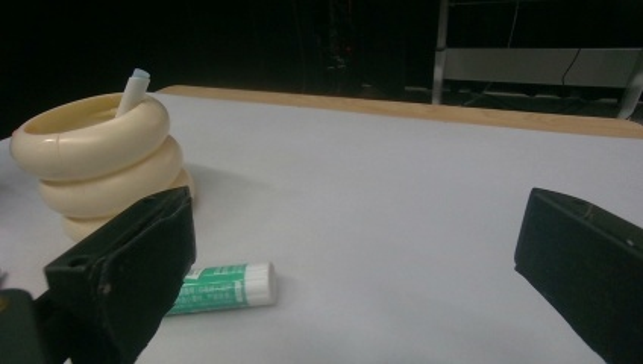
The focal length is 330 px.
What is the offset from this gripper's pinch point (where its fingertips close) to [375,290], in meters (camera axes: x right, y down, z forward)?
(0.025, 0.061, 0.091)

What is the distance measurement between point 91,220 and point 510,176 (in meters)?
0.334

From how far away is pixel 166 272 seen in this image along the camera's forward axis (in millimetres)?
73

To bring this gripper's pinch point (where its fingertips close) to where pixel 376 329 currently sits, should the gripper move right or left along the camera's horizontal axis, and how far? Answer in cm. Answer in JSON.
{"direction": "right", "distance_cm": 2.2}

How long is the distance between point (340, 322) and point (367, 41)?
1.881 metres

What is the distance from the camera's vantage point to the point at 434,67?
167.4cm

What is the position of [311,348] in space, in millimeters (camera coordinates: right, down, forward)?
(-5, 90, 178)

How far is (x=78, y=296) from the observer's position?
0.179 feet

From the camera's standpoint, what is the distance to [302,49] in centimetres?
150.0

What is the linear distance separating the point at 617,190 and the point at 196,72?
131.7cm

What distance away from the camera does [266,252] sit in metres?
0.241

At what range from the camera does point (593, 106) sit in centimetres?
167.1

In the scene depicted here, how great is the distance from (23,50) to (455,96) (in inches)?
71.58

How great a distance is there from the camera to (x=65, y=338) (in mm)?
57

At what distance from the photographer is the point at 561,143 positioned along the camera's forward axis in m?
0.317

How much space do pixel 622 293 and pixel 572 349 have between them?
0.135 meters

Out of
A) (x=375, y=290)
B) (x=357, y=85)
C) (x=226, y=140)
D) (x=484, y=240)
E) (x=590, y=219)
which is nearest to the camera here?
(x=590, y=219)

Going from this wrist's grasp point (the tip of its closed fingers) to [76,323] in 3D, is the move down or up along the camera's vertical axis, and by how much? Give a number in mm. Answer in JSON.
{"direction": "down", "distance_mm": 18}

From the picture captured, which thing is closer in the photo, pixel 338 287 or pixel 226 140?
pixel 338 287

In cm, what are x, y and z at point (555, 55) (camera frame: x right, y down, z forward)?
(97.8, -52.7, 136.4)

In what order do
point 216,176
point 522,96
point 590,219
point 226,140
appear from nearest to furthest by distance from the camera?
point 590,219 → point 216,176 → point 226,140 → point 522,96

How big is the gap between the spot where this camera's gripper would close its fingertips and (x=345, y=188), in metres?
0.183

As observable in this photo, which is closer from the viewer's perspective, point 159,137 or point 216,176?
point 159,137

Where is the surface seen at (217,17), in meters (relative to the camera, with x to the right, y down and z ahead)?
(-0.442, -0.701, 1.400)

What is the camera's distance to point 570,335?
0.550 ft

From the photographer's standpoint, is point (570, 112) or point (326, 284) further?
point (570, 112)

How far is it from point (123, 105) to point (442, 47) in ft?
5.202
